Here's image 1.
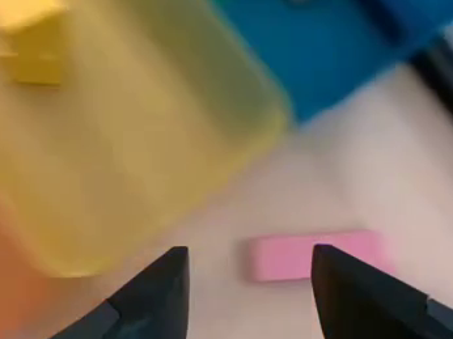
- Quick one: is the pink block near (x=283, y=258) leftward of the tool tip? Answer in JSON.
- {"value": false}
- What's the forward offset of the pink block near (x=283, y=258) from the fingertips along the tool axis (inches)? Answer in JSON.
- {"value_in": 4.4}
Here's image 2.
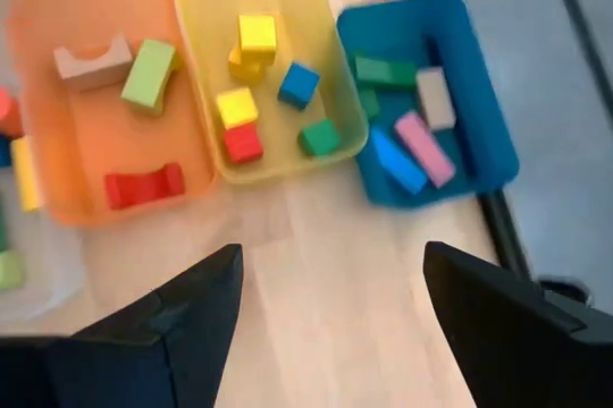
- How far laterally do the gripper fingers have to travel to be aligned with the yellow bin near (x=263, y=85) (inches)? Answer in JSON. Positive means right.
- {"right_in": -1.7}
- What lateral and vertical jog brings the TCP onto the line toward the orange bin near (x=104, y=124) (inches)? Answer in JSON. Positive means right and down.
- {"right_in": -7.4, "down_in": -0.2}
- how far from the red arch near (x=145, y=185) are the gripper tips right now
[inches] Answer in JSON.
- {"value_in": 10.4}
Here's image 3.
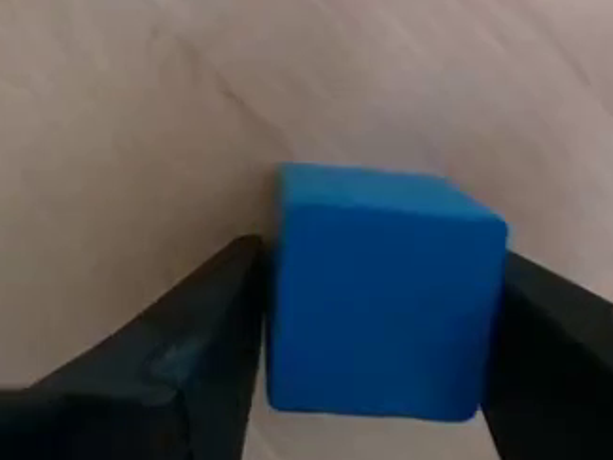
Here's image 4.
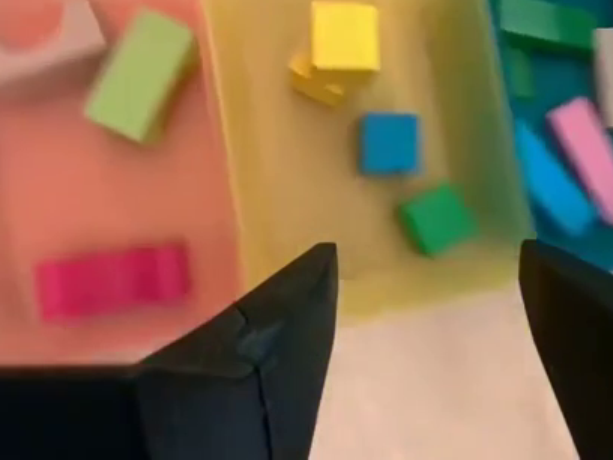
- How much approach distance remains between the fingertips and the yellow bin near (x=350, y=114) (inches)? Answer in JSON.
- {"value_in": 7.1}
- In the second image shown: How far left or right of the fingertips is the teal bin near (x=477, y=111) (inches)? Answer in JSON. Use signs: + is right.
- {"right_in": 6.4}
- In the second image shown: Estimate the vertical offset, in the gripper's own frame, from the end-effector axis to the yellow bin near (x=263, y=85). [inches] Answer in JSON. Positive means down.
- {"down_in": -1.5}
